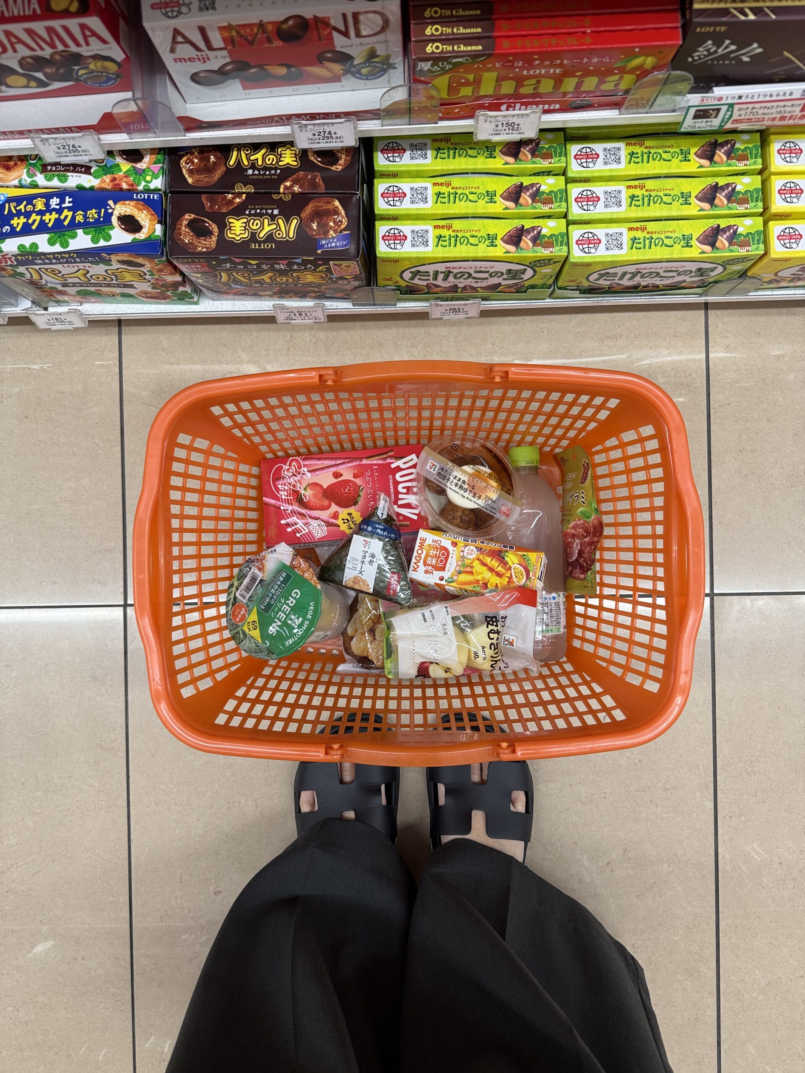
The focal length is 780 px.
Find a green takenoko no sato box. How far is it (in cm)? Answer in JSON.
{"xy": [660, 253], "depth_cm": 58.4}
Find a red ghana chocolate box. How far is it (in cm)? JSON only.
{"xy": [542, 26], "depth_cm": 47.9}
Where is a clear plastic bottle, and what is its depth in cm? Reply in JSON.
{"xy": [543, 541], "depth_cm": 70.3}
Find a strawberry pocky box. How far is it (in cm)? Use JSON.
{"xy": [337, 491], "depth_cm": 68.2}
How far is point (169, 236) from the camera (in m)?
0.568
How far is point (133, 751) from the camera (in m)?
0.787
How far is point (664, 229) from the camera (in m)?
0.582
